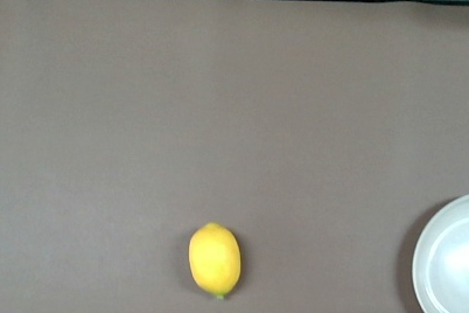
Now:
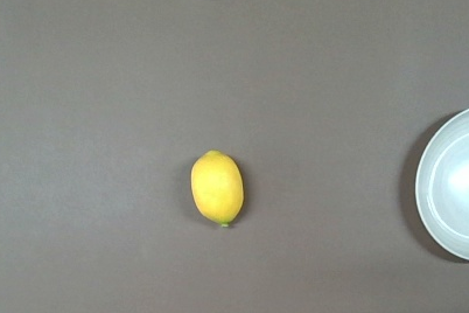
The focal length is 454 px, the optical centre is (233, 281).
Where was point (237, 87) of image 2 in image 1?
[240, 163]
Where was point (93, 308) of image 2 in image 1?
out of view
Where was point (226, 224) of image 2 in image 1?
[222, 296]
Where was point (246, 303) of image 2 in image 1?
out of view
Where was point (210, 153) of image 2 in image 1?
[209, 225]
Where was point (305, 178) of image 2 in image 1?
[302, 254]
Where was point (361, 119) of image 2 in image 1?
[359, 200]
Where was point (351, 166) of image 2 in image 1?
[349, 245]
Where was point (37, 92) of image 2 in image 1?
[45, 157]
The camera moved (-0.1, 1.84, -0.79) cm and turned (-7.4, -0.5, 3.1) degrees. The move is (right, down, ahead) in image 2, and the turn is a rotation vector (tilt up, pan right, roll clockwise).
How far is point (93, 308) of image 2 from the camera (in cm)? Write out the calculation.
Match in image 1: out of view, so can't triangulate
Depth ≈ 61.5 cm
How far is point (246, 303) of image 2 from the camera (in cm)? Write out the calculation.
Match in image 1: out of view, so can't triangulate
Depth ≈ 61.2 cm
